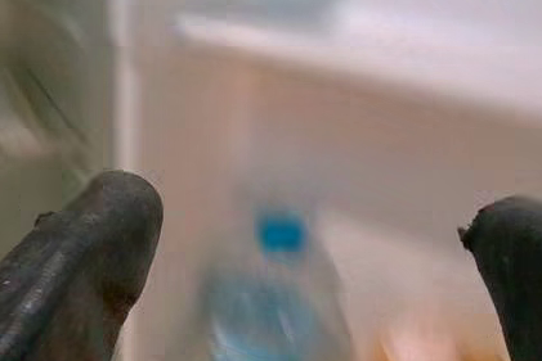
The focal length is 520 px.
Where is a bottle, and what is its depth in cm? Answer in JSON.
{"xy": [277, 330], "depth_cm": 29.3}
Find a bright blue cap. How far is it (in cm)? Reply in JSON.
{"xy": [281, 229], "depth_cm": 28.2}
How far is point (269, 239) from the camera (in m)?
0.280
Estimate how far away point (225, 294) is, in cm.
29.2
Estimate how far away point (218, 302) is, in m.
0.294
